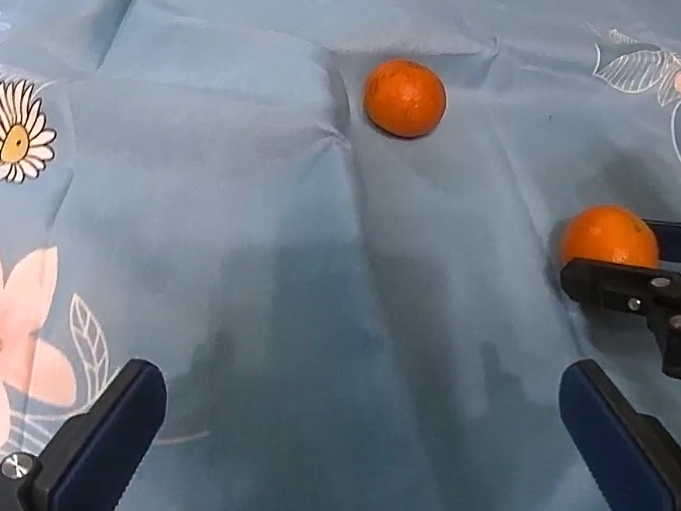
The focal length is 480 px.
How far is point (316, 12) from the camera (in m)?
0.28
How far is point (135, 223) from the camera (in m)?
0.19
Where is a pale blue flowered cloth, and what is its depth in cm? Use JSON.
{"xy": [124, 155], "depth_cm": 20.0}
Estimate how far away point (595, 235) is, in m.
0.18
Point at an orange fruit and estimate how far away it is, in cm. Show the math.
Position in the image: (403, 95)
Endpoints: (366, 79), (441, 117)
Size in the image = sqrt((441 - 366)^2 + (117 - 79)^2) = 84 px
Actual size ≈ 4.2 cm
Distance = focal length * actual size / size in the image = 480 * 4.2 / 84 = 24.0 cm
